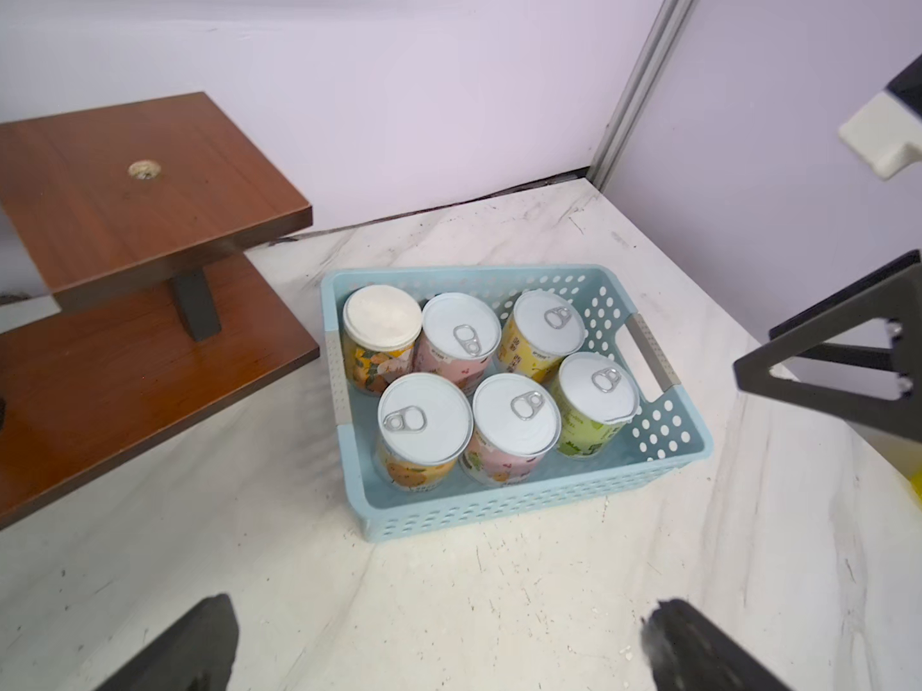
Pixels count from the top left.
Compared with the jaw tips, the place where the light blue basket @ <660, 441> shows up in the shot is higher.
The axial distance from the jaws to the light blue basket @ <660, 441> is 0.27 m.
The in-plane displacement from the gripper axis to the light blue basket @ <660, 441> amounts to 0.20 m right and 0.14 m down.
